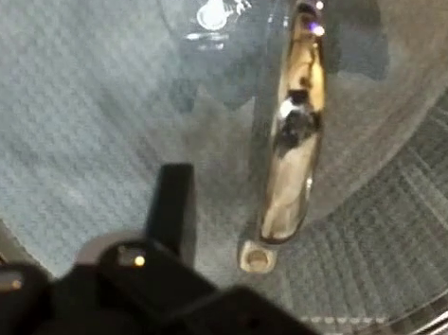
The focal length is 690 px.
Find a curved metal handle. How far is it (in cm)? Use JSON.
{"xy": [295, 134], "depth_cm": 19.0}
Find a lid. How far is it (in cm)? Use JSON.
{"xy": [102, 9], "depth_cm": 24.3}
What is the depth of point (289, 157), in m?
0.192
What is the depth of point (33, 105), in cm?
25.3
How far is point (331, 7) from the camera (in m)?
0.247
